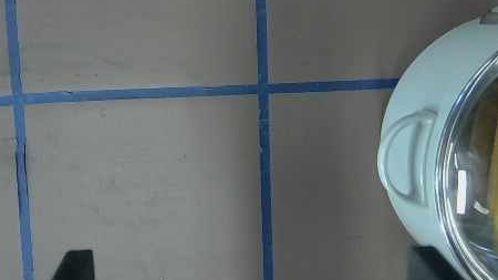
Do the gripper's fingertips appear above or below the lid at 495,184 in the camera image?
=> Below
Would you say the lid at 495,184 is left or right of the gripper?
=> Right
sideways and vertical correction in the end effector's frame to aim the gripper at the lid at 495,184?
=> Right: 0.238 metres / down: 0.067 metres
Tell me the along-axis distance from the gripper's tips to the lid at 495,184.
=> Approx. 0.278 metres
